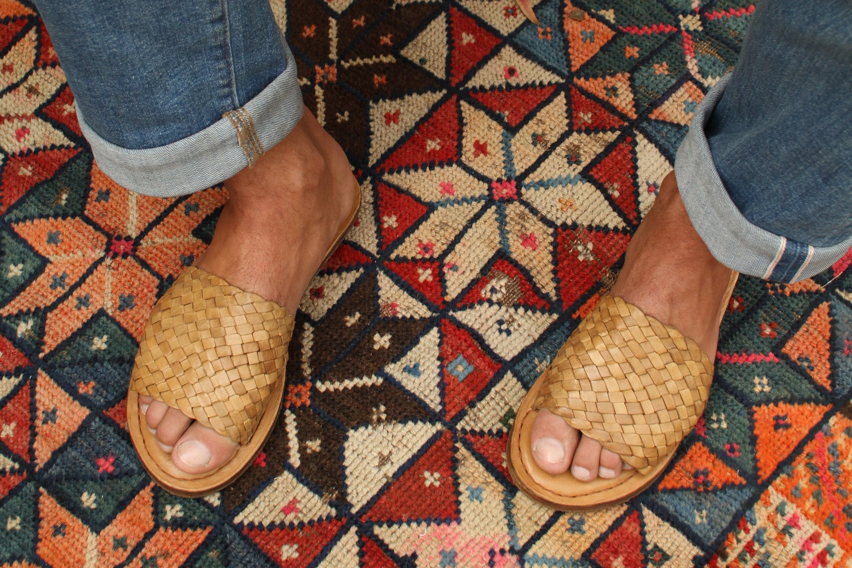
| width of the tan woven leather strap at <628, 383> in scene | 0.107m |
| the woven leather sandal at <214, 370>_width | 0.108m |
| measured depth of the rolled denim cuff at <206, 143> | 0.408m |
